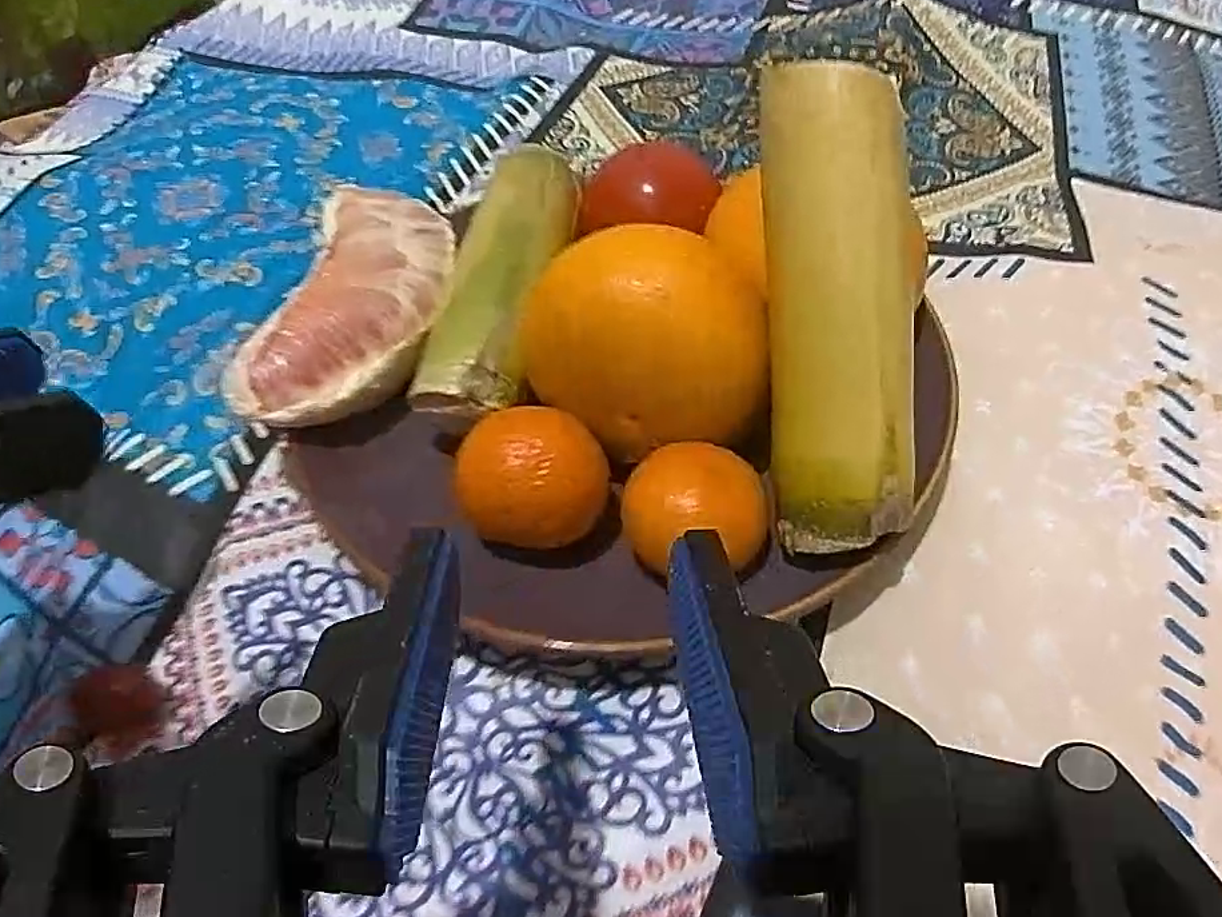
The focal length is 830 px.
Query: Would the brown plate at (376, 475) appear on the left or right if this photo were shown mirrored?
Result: right
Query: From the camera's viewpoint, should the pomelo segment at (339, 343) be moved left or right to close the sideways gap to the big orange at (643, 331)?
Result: right
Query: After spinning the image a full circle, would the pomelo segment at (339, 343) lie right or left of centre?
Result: left
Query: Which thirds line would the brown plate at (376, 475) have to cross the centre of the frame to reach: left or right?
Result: right
